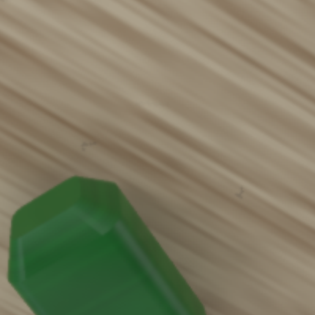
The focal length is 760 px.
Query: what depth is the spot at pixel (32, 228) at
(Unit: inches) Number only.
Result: 5.4
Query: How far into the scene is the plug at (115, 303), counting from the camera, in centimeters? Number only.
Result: 14.2
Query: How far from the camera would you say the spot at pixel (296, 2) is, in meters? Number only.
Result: 0.142
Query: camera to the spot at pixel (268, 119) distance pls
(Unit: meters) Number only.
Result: 0.151
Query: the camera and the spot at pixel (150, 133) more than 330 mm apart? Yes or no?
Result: no
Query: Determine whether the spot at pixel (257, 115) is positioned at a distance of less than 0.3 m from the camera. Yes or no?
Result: yes
